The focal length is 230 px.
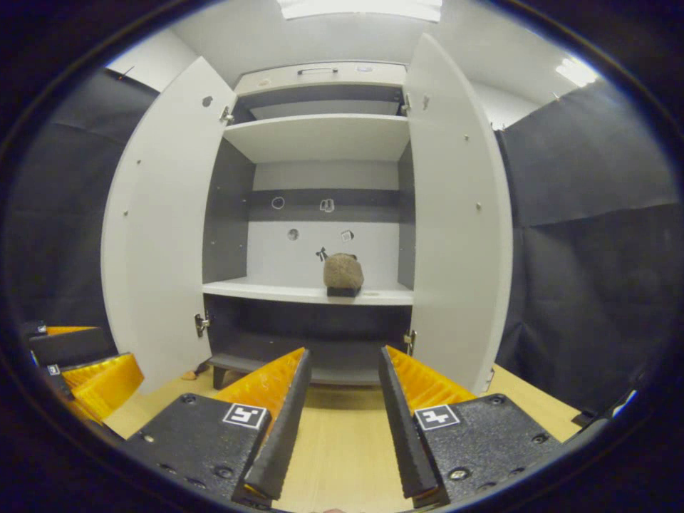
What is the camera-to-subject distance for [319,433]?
319 millimetres

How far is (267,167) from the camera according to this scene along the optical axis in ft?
2.34

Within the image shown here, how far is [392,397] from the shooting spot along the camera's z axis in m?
0.09

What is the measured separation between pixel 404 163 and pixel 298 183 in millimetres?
348

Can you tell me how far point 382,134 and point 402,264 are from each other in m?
0.41

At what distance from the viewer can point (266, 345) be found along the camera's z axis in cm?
53.1

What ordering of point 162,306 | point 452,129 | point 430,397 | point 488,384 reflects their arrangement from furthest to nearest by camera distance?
point 488,384 → point 162,306 → point 452,129 → point 430,397

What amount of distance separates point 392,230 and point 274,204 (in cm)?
39.6

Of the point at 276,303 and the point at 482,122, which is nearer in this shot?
the point at 482,122

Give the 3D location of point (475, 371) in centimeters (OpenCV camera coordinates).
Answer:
(13.8, 13.4, 17.6)

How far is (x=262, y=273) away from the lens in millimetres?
720

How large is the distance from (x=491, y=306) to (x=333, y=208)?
0.60 meters

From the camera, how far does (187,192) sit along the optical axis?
375 millimetres

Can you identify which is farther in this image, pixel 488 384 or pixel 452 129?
pixel 488 384

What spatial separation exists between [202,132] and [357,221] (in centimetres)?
53.4

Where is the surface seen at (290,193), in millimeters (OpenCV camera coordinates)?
(-170, -237, 714)

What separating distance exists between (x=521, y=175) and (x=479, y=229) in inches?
43.28

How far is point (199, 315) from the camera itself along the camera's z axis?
0.41m

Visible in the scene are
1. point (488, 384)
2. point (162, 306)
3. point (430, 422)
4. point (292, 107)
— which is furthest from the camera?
point (292, 107)

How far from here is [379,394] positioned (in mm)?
469

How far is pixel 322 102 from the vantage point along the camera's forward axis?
545 mm

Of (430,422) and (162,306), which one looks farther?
(162,306)

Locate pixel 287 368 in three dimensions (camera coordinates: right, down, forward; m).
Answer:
(-0.032, 0.075, 0.117)
